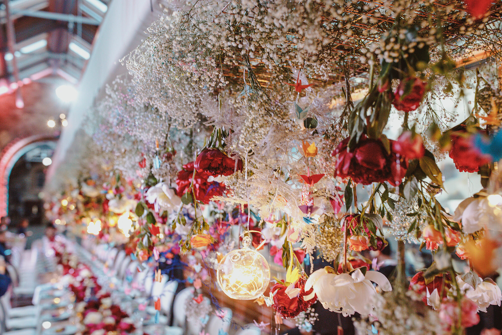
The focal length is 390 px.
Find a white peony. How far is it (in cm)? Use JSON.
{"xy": [346, 289], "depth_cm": 56.0}
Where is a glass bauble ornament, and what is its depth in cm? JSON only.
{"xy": [243, 273], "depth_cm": 66.6}
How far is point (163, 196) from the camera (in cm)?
87.6
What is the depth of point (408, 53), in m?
0.457
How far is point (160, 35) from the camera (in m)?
0.728
